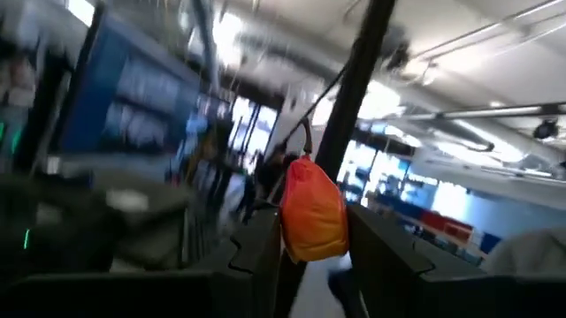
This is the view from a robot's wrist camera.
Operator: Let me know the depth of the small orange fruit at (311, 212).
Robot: about 4 inches
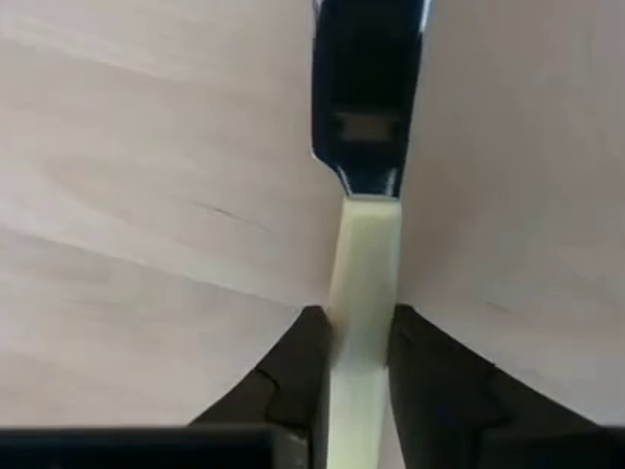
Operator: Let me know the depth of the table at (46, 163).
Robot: about 4 inches
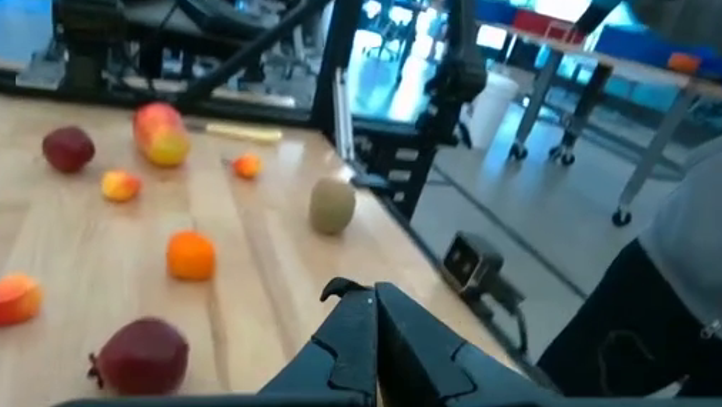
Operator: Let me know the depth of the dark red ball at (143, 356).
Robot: about 9 inches
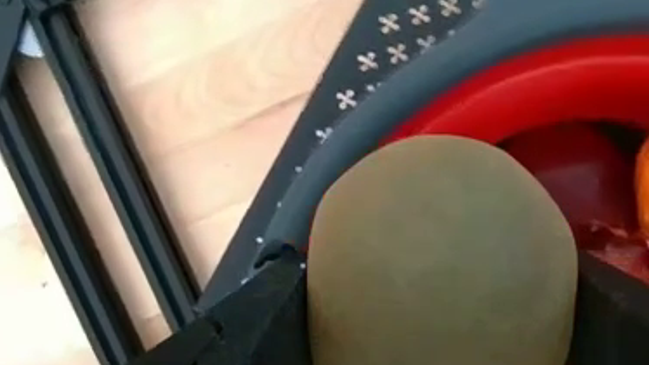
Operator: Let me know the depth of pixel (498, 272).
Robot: about 3 inches
